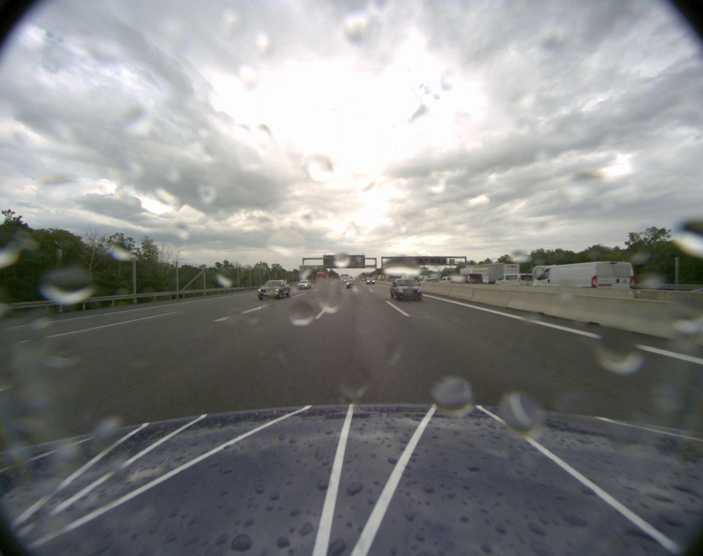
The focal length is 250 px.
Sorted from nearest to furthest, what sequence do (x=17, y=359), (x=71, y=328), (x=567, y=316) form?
(x=17, y=359) < (x=567, y=316) < (x=71, y=328)

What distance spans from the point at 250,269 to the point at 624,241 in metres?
97.2

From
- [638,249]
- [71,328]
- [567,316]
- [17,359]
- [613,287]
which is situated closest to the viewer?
[17,359]

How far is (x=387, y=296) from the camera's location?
19.3 metres

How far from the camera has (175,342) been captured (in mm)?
6859

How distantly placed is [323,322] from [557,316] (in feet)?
26.3

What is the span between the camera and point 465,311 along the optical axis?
35.2ft

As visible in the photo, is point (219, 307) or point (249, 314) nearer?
point (249, 314)

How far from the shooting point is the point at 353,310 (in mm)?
11855

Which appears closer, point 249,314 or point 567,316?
point 567,316

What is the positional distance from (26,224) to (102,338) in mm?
49531

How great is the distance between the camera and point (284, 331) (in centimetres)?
798

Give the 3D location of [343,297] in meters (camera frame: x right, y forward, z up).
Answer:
(-0.81, 20.68, -1.39)

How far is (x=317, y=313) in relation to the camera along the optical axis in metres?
11.7

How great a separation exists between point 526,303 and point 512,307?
722 millimetres

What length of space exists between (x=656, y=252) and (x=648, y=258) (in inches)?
75.8

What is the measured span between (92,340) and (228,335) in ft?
13.2

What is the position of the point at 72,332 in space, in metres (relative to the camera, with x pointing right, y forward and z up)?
(-9.96, 8.76, -1.85)

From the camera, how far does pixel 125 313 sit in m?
14.1

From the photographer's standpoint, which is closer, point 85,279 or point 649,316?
point 649,316

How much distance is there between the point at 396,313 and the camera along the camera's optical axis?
417 inches

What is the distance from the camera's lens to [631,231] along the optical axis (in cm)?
6702

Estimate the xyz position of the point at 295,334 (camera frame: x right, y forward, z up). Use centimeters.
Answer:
(-174, 754, -163)
